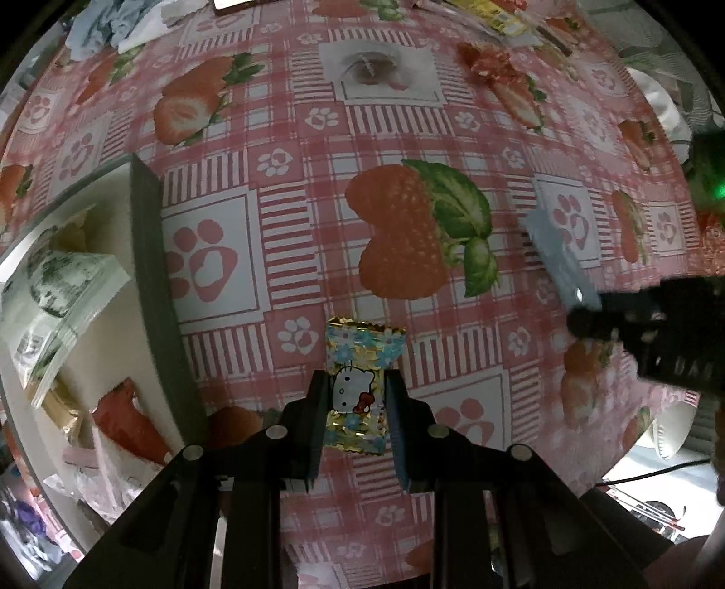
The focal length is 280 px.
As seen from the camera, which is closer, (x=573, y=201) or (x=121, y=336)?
(x=121, y=336)

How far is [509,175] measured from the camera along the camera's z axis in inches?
6.16

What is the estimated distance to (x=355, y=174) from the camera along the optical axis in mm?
143

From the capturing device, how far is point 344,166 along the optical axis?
14.2cm

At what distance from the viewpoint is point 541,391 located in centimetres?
15.8

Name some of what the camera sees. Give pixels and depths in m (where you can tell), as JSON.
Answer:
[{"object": "red wrapper", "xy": [490, 63]}, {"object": "strawberry tablecloth", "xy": [290, 253], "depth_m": 0.139}, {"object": "gold Hello Kitty candy packet", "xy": [360, 380], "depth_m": 0.126}]

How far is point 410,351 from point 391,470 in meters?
0.073

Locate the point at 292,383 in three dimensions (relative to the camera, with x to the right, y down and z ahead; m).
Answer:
(-0.034, 0.039, 0.138)

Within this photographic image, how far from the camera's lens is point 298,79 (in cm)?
13.8

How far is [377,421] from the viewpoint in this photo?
0.405 ft

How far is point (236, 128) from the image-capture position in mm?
134

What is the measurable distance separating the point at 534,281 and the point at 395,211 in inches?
4.08

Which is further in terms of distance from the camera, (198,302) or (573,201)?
(573,201)

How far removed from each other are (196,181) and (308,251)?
0.271 feet

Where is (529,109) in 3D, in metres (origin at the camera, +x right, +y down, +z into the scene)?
(0.153, -0.175, 0.163)

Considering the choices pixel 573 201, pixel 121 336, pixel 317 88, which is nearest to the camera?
pixel 121 336

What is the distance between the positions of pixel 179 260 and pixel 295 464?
12.4 cm

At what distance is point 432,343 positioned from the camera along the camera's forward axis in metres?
0.148
